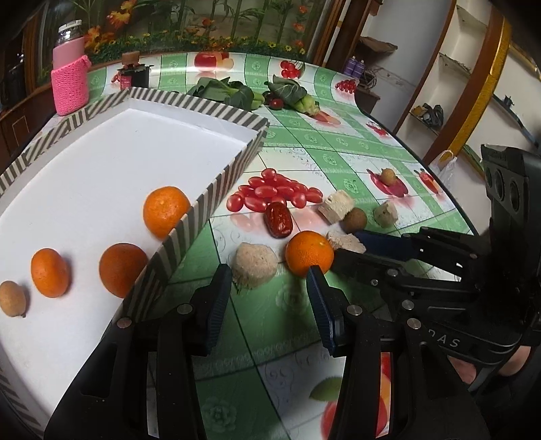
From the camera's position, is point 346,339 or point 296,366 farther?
point 296,366

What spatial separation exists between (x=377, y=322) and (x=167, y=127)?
0.268 metres

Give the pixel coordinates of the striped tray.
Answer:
[216,190]

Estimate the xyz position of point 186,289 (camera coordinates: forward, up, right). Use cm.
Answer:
(11.6, -4.2, -5.0)

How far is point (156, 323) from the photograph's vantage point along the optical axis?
0.227ft

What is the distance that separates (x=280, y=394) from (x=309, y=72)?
0.615 meters

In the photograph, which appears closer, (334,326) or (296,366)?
(334,326)

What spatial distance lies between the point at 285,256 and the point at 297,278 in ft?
0.061

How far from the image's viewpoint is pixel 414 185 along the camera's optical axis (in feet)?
0.993

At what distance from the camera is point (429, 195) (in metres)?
0.306

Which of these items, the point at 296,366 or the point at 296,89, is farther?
the point at 296,89

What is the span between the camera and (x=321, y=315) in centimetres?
8.3

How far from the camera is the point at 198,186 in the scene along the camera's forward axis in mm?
167

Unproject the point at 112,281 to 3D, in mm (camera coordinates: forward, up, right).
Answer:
(84, -32, -83)

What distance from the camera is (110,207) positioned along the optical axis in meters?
0.130

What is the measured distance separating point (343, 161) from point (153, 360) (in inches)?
11.57

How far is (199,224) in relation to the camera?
134 millimetres

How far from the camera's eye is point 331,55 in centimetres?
118.0
